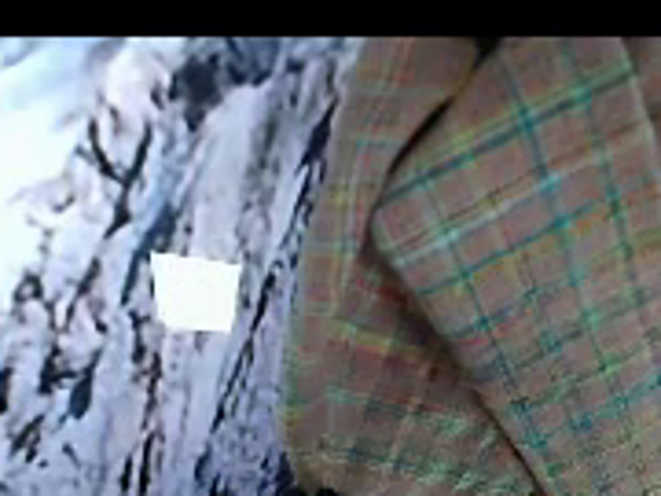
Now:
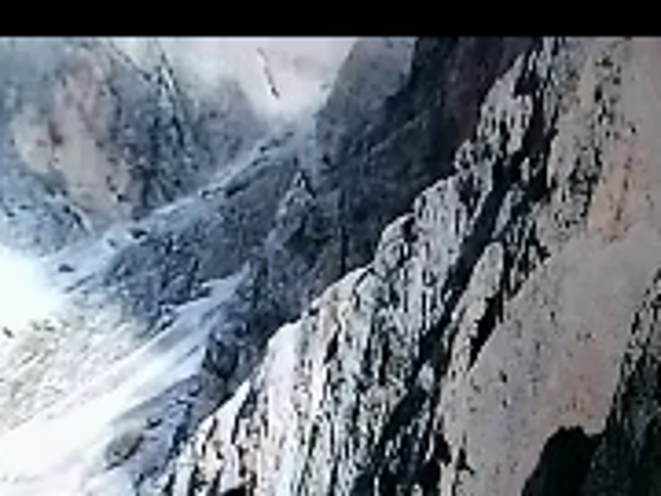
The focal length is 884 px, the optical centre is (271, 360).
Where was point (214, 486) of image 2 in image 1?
[87, 389]
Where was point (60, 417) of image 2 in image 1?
out of view
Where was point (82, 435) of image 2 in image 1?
out of view
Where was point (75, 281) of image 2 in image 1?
out of view
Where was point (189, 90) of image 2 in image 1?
out of view
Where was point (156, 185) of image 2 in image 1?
out of view
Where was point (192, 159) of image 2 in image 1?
out of view
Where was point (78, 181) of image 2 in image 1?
out of view
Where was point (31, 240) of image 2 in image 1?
out of view
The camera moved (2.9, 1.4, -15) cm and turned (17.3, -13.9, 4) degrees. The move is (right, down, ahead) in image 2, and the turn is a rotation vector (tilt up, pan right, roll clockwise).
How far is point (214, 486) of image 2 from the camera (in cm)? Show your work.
In image 1: (87, 389)
Lens distortion: small
With the camera's turn undone = (87, 389) rotated by (-17.3, 13.9, -4) degrees = (313, 671)
Disparity in y = 671 - 486 = 185 px
Pixels from centre = 671 - 360 = 311 px
Depth = (focal length * move down - pixels from centre * move ahead) / disparity = (884 * 1.4 - 311 * (-15)) / 185 = (1237.6 - (-4665)) / 185 = 5902.6 / 185 = 31.9 cm
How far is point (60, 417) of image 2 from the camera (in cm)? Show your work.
In image 1: out of view, so can't triangulate
Depth by eye ~ 30.5 cm
